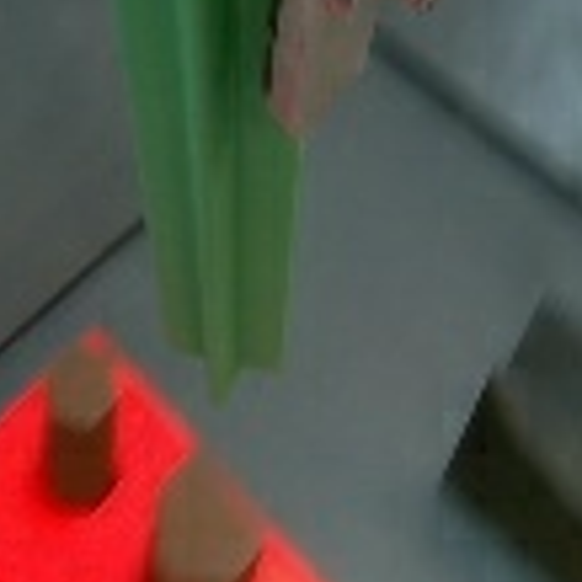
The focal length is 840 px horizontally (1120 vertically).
[request] Which has the larger distance to the camera, the spot at column 98, row 365 or the spot at column 419, row 312?
A: the spot at column 98, row 365 B: the spot at column 419, row 312
[reply] B
[request] What's the depth of the spot at column 472, row 461 in this frame?
A: 11 inches B: 18 inches
[reply] B
[request] the depth at the spot at column 50, row 152?
A: 19 inches B: 9 inches
[reply] A
[request] Could you estimate how far the spot at column 488, row 403 is from the camera?
A: 17 inches B: 4 inches C: 8 inches
[reply] A
[request] Guess how far the spot at column 408, row 435 is from the lens.
A: 19 inches B: 38 inches C: 10 inches
[reply] A
[request] From where this photo was taken, how far away is the spot at column 408, row 173?
A: 39 inches B: 64 inches C: 24 inches
[reply] C
